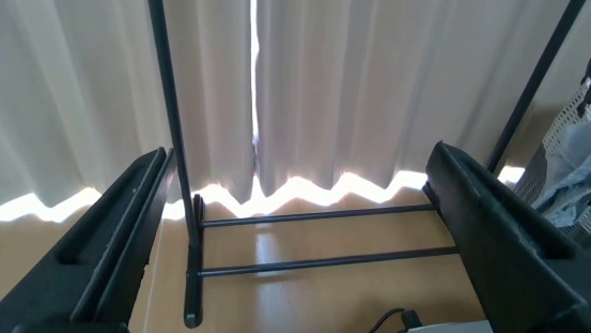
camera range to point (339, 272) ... 90.4 cm
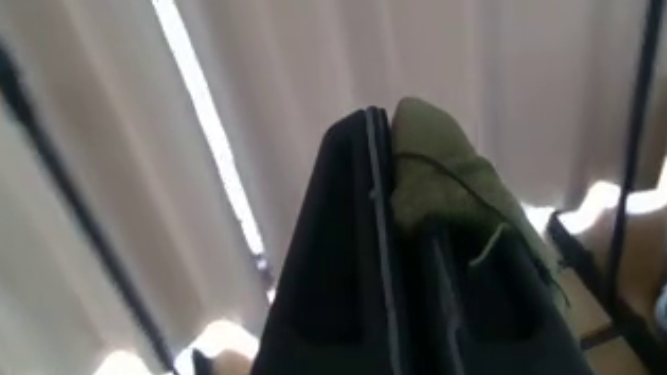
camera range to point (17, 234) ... 103.7 cm
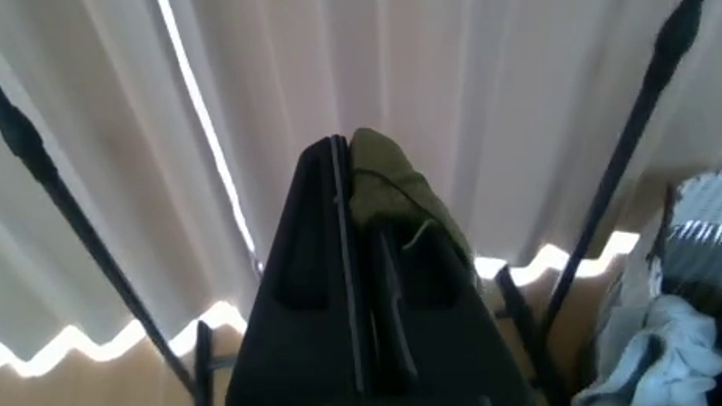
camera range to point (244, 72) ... 72.9 cm
